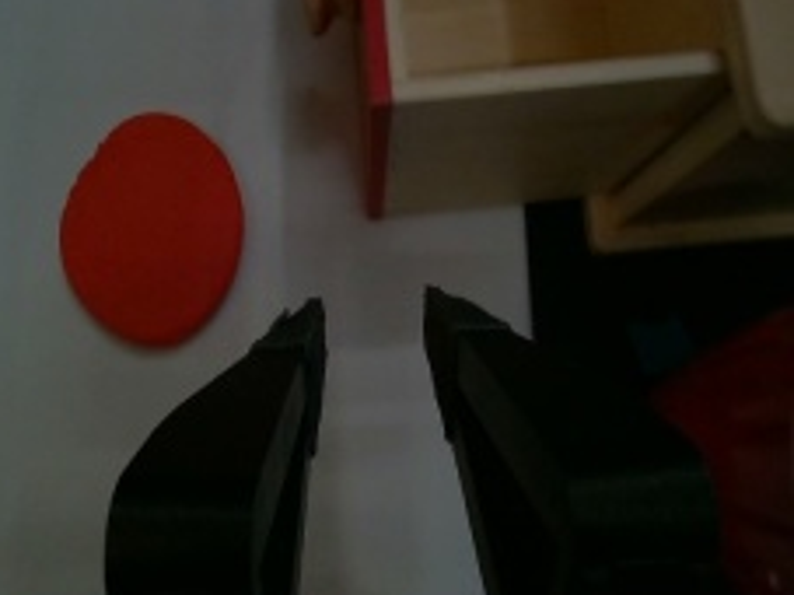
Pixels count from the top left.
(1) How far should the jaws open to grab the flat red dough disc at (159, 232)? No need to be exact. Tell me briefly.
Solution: The flat red dough disc at (159, 232): about 7 cm.
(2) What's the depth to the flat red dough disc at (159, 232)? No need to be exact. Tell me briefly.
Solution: Estimated at 21 cm.
